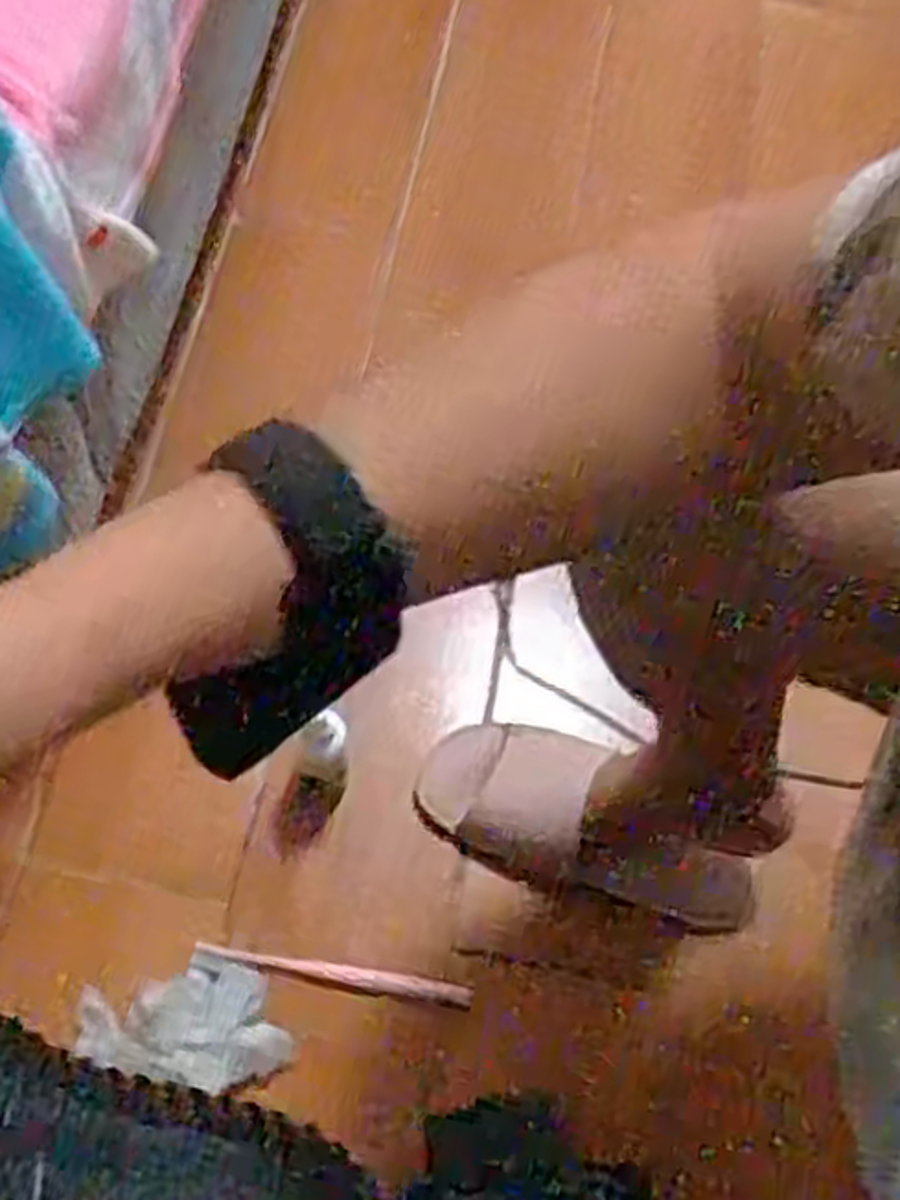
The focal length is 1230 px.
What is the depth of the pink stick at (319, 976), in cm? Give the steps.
Endpoints: (193, 951), (473, 997)
Real size ≈ 19.1 cm
Apparent size = √((473 − 193)² + (997 − 951)²) = 284 px
Distance = focal length × real size ÷ apparent size = 1230 × 19.1 ÷ 284 = 82.7 cm
